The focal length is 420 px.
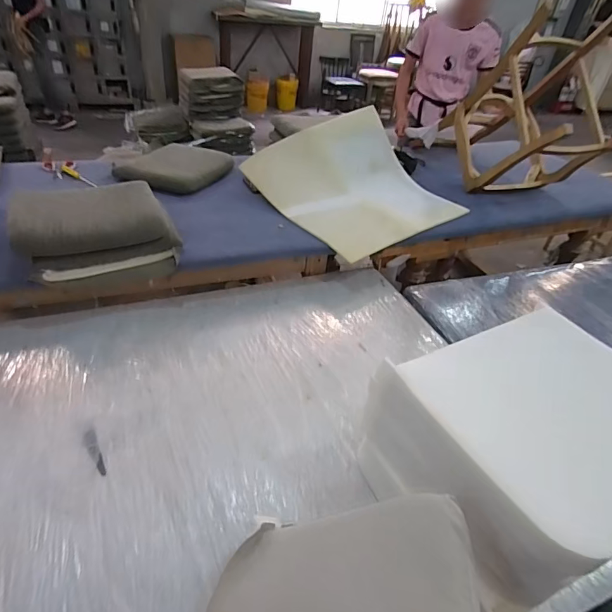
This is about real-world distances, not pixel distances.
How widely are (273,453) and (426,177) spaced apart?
1.664 m

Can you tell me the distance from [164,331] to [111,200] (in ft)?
1.412

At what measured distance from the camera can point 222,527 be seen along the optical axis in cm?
84.7

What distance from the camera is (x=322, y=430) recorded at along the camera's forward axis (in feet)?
3.470

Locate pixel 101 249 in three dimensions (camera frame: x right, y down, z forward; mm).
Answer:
(-620, -168, 1268)

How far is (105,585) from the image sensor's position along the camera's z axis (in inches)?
28.97

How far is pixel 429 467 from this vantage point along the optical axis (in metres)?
0.716

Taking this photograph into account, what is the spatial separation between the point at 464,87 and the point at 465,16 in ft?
1.117

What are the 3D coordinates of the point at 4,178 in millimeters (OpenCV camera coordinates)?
(-1213, -508, 1685)

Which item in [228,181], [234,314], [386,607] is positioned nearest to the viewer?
[386,607]

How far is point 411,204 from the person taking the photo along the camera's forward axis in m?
1.786

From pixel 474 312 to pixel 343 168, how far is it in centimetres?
88.7

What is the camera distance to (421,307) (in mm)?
1525

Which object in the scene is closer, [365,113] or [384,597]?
[384,597]

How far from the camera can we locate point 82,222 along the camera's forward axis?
1230 mm

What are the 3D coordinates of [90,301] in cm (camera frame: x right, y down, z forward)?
(-71.9, -1.2, 138.5)

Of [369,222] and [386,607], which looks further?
[369,222]

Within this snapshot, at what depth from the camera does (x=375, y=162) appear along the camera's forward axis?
2011 mm

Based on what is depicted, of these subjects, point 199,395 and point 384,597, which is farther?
point 199,395

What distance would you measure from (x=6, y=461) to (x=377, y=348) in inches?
39.64

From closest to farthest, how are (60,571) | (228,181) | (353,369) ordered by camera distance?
(60,571), (353,369), (228,181)

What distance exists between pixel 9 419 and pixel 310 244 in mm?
1094

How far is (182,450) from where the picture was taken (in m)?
0.971
